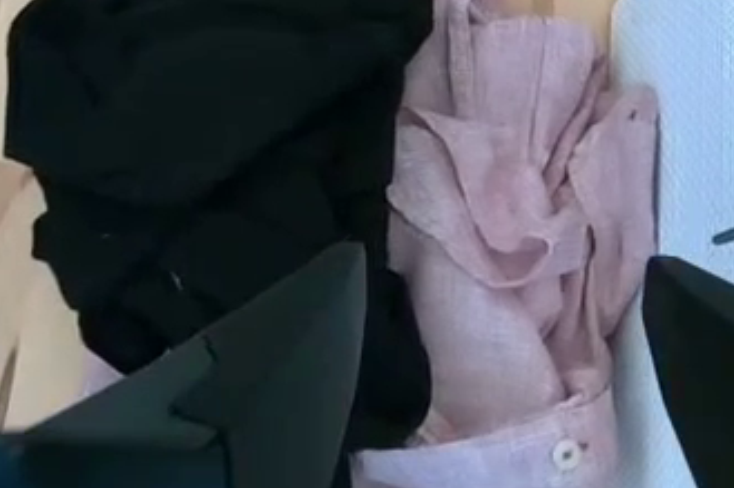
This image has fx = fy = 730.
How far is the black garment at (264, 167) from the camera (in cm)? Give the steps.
Physical span: about 14.3 cm
Opposite edges: (32, 166), (391, 168)
Apparent span = sqrt((391 - 32)^2 + (168 - 166)^2) = 359 px
Distance = focal length * physical span / apparent span = 730 * 14.3 / 359 = 29.1 cm
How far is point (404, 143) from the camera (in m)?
0.351
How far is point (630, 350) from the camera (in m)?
0.369
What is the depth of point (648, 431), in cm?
34.6
